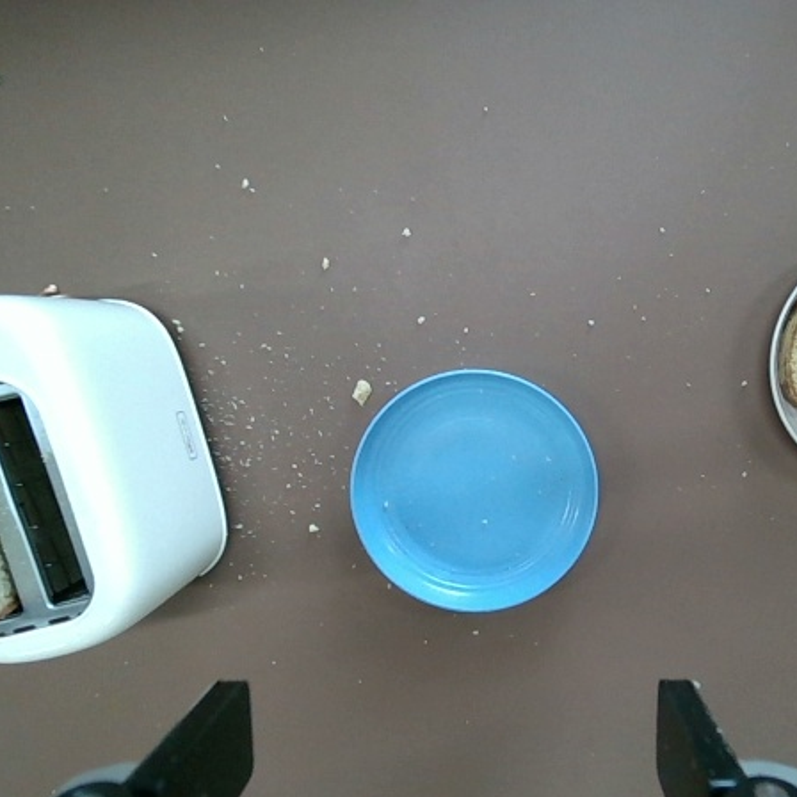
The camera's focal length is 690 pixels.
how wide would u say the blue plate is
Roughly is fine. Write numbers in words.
One hundred ninety-seven millimetres
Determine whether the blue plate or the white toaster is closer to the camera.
The white toaster
